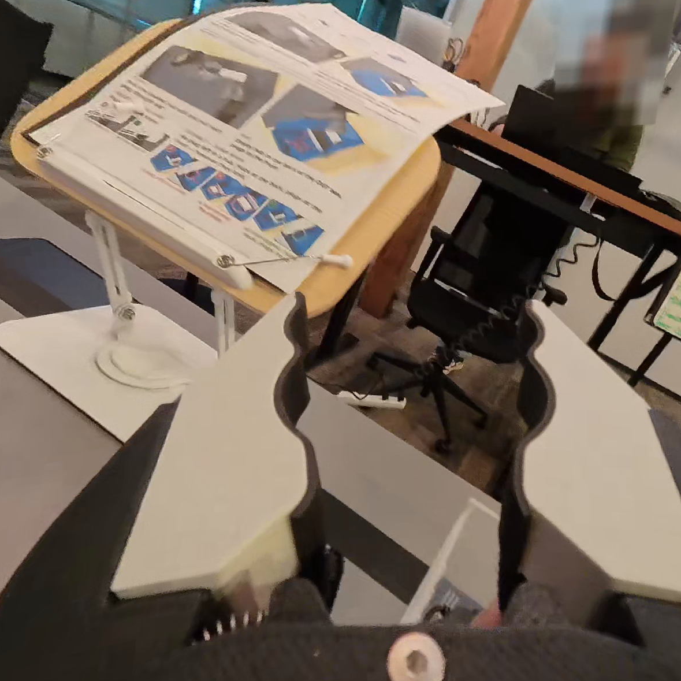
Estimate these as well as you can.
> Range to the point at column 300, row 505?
0.073 m
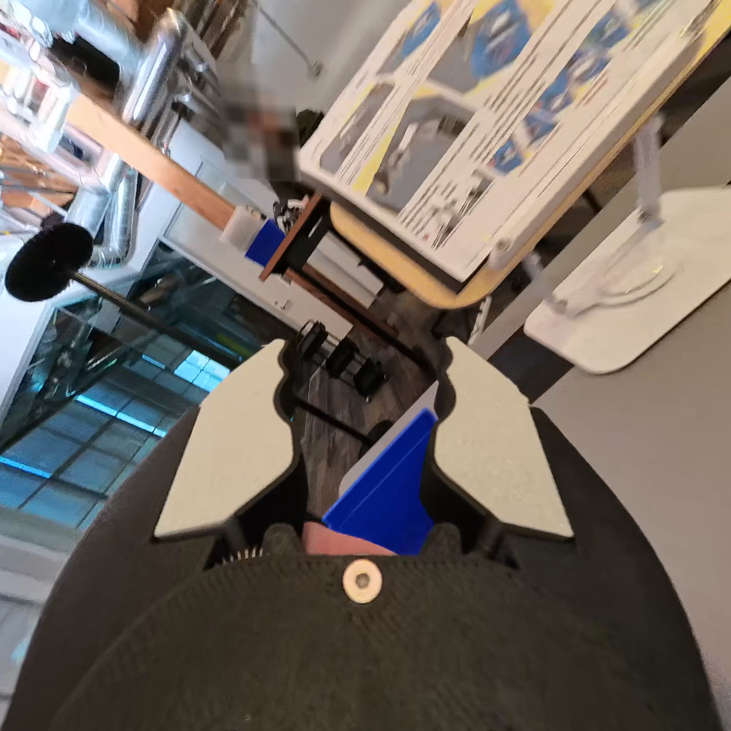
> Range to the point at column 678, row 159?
0.400 m
